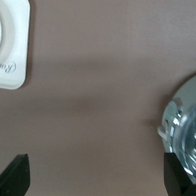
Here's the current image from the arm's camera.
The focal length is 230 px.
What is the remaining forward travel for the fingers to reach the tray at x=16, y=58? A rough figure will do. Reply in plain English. The forward distance from the fingertips along the gripper's pointing direction to the tray at x=16, y=58 is 37 centimetres.
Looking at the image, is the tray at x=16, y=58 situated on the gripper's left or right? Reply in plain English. To center on the tray at x=16, y=58, the arm must translate left.
